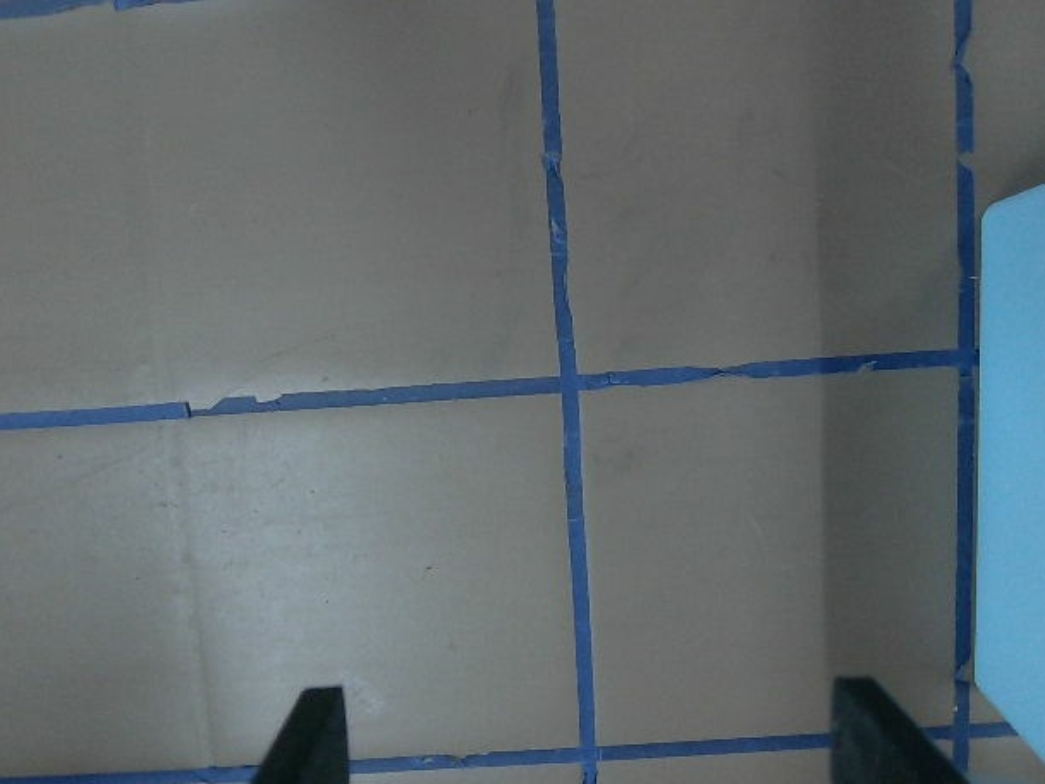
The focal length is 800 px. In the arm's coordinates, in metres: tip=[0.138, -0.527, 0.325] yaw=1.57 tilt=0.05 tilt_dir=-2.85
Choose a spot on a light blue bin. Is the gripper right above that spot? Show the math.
Light blue bin: at (1026, 430)
Spot straight below the gripper: (553, 472)
Error right in the picture ≈ 0.256 m
Error up in the picture ≈ 0.025 m
Picture right, in the arm's axes = (cos(yaw), sin(yaw)) = (cos(1.57), sin(1.57)) = (0.001, 1.000)
Picture up, in the arm's axes = (-sin(yaw), cos(yaw)) = (-1.000, 0.001)
Move = error right * picture right + error up * picture up = 0.256 * (0.001, 1.000) + 0.025 * (-1.000, 0.001) = (-0.025, 0.256) m
Goal = tip + move = (0.138, -0.527) + (-0.025, 0.256) = (0.113, -0.271) m
Distance to move = sqrt((-0.025)^2 + 0.256^2) = 0.257 m
Lined up (within 0.02 m)? 0.257 >= 0.02, so no
